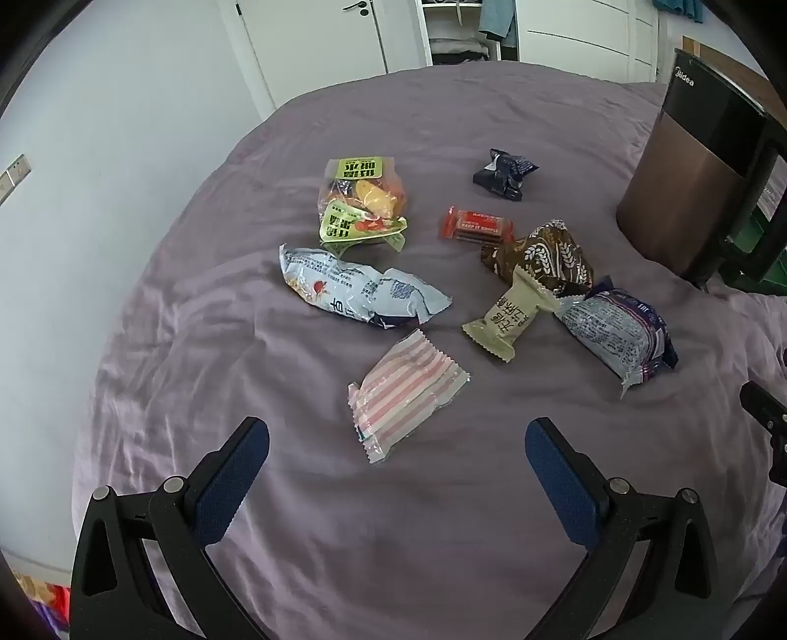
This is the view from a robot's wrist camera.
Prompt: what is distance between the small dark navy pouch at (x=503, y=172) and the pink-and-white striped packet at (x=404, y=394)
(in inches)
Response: about 9.5 in

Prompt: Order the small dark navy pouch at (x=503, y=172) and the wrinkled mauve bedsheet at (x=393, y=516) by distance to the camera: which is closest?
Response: the wrinkled mauve bedsheet

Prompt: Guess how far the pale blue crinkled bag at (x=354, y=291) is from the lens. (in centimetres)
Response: about 20.5 cm

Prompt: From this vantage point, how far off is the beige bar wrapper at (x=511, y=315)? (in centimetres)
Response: about 18.0 cm

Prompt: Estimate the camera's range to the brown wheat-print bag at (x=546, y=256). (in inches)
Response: about 7.1 in

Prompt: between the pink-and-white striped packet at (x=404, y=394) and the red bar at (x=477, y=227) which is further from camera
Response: the red bar

